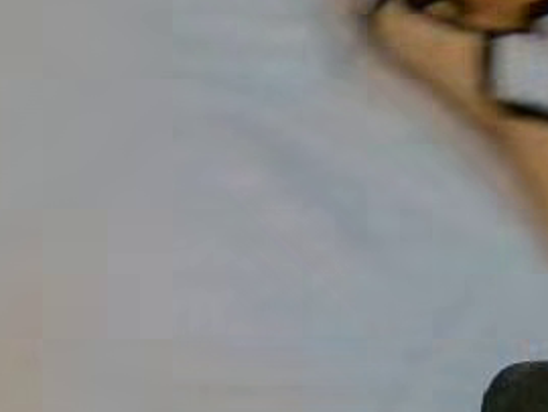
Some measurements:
depth reading for the spot at pixel (201, 228)	9.9 inches
the spot at pixel (203, 348) observed depth	8.7 inches
the spot at pixel (346, 372) or the spot at pixel (297, 173) nearer camera	the spot at pixel (346, 372)
farther from camera (the spot at pixel (35, 187) vs the spot at pixel (106, 362))	the spot at pixel (35, 187)
the spot at pixel (21, 293) camera depth	8.8 inches
